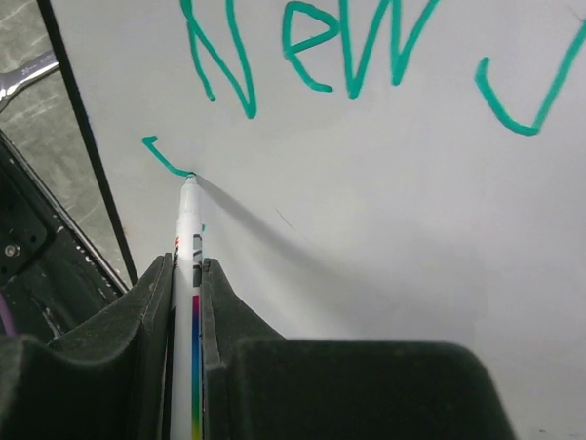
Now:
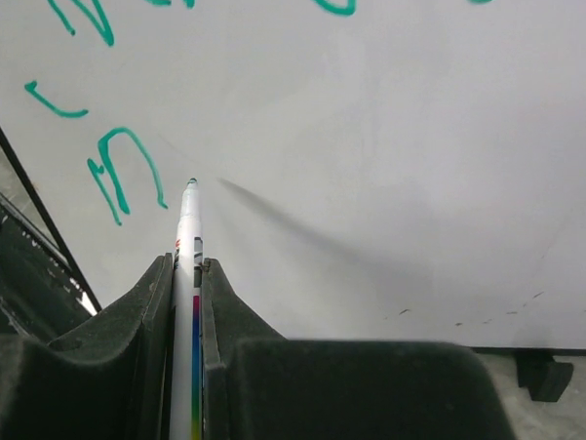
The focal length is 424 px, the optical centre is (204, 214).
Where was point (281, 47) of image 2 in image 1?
[442, 151]
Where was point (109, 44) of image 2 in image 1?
[249, 117]
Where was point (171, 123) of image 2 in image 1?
[292, 200]
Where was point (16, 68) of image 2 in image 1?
[137, 122]
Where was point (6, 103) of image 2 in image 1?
[116, 152]
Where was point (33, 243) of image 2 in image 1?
[87, 259]
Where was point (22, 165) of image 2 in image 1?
[116, 210]
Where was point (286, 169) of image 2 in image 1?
[405, 262]
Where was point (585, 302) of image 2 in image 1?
out of view
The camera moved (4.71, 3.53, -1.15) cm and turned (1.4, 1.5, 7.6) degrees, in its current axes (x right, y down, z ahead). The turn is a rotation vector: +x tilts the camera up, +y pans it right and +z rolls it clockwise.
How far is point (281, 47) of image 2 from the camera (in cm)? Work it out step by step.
Same point in image 1: (442, 151)
Lens distortion: small
Without the rotation = (442, 151) rotated by (-1.4, -1.5, -7.6) degrees = (417, 133)
Disparity in x = 417 - 281 = 136 px
Pixels from centre = 417 - 204 = 213 px
Depth = (focal length · move right - pixels from centre · move ahead) / disparity = (424 · 4.71 - 213 · (-1.15)) / 136 = (1997.04 - (-244.95)) / 136 = 2241.99 / 136 = 16.5 cm
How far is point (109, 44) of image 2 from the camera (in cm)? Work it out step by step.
Same point in image 1: (249, 117)
Lens distortion: small
Without the rotation = (249, 117) rotated by (-1.4, -1.5, -7.6) degrees = (225, 124)
Disparity in x = 225 - 109 = 116 px
Pixels from centre = 225 - 204 = 21 px
Depth = (focal length · move right - pixels from centre · move ahead) / disparity = (424 · 4.71 - 21 · (-1.15)) / 116 = (1997.04 - (-24.15)) / 116 = 2021.19 / 116 = 17.4 cm
